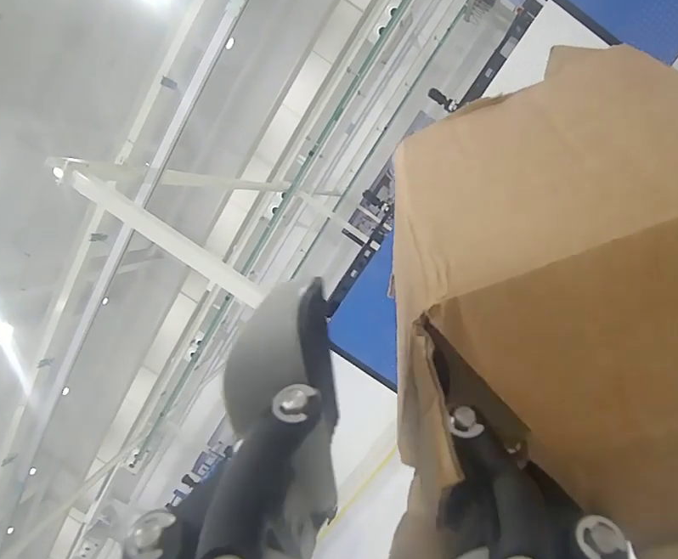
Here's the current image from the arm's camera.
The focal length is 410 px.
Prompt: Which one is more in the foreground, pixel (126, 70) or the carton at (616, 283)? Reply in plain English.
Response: Between pixel (126, 70) and the carton at (616, 283), the one closer to the camera is the carton at (616, 283).

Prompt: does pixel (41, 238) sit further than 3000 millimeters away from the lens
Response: Yes

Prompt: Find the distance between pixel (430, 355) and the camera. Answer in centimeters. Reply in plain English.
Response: From where the picture was taken, pixel (430, 355) is about 9.0 centimeters away.

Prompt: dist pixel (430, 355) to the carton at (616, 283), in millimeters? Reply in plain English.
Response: The actual distance between pixel (430, 355) and the carton at (616, 283) is close to 41 millimeters.

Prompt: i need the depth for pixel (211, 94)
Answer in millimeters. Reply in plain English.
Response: Seen from the camera, pixel (211, 94) lies at a depth of 5058 millimeters.

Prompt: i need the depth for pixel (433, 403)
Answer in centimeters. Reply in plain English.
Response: Pixel (433, 403) appears at a camera distance of 8.7 centimeters.

